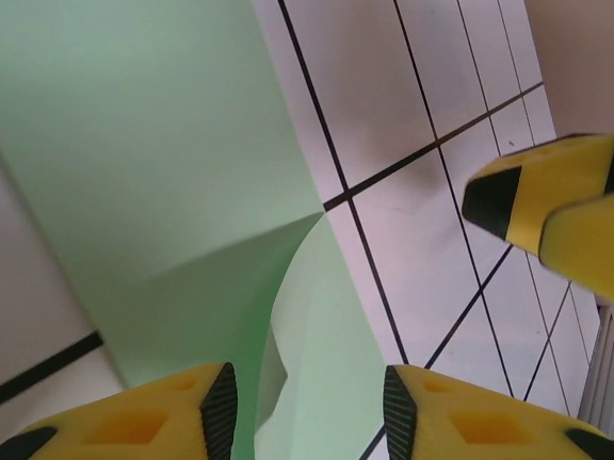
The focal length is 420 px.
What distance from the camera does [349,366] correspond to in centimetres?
17.3

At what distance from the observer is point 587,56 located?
1.580 feet

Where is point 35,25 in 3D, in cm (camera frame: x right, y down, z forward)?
(-6.8, -5.1, 10.4)

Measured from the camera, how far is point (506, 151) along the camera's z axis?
0.34 metres

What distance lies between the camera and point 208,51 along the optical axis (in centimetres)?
14.1

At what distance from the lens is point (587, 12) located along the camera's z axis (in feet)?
1.53

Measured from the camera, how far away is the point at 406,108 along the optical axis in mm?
234

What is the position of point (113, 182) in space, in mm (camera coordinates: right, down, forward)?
(-52, -13, 113)

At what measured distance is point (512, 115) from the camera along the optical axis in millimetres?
366

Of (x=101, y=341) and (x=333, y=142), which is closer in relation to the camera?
(x=101, y=341)

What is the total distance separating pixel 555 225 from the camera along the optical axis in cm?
10.6

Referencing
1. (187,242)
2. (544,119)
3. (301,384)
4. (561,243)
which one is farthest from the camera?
(544,119)

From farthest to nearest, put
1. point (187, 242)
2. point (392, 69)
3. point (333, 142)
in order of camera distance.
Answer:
point (392, 69)
point (333, 142)
point (187, 242)

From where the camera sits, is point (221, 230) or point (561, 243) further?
point (221, 230)

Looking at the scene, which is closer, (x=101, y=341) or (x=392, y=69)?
(x=101, y=341)

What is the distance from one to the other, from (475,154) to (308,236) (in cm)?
18.5

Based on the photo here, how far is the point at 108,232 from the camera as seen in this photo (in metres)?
0.11

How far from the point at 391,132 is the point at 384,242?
0.06 meters

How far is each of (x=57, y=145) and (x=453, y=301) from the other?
21.4 cm

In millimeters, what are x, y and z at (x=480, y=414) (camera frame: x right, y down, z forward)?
(29, 31, 70)

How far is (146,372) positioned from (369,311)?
10.2cm

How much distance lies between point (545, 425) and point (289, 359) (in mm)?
98

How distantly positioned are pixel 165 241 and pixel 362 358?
10.1 cm
